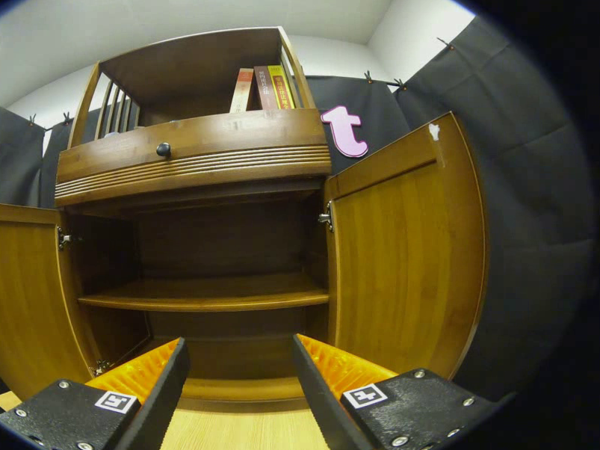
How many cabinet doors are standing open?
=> Two cabinet doors are standing open.
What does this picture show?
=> A wide-angle view shows a gripper's two jaws in front of a wooden cabinet with its doors open, a few books on its upper shelf and a pink letter on the dark cloth behind it.
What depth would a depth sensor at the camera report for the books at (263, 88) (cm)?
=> 57.8 cm
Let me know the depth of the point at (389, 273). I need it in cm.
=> 26.6 cm
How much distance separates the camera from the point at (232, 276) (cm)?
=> 73.7 cm
